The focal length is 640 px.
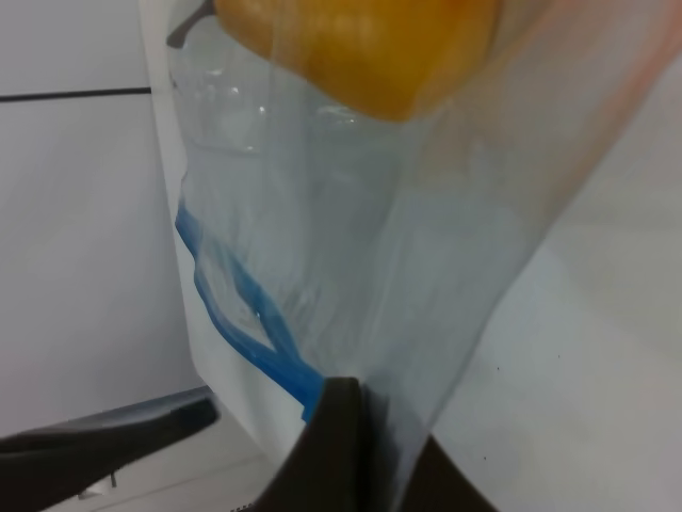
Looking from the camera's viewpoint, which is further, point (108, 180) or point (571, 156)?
point (108, 180)

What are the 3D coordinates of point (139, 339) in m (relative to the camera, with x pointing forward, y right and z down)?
(0.761, -0.236, 0.094)

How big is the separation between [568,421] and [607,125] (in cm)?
10.2

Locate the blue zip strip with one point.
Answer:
(275, 366)

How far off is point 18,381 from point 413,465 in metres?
0.730

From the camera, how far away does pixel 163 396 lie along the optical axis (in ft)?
2.613

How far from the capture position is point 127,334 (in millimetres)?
752

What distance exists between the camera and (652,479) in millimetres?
197

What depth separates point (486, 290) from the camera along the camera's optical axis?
241mm

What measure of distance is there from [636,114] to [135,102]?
23.97 inches

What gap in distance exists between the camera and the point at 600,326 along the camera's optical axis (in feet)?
0.667

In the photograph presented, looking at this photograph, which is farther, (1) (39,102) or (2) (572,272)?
(1) (39,102)

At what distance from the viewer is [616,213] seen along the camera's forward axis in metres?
0.190

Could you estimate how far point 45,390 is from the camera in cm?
72.8

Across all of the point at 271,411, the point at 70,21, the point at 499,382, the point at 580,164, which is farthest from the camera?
the point at 70,21

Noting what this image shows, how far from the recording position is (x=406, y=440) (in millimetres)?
92

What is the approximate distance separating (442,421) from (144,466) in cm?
88.4

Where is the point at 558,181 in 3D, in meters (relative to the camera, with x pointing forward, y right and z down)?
(0.204, 0.069, -0.025)
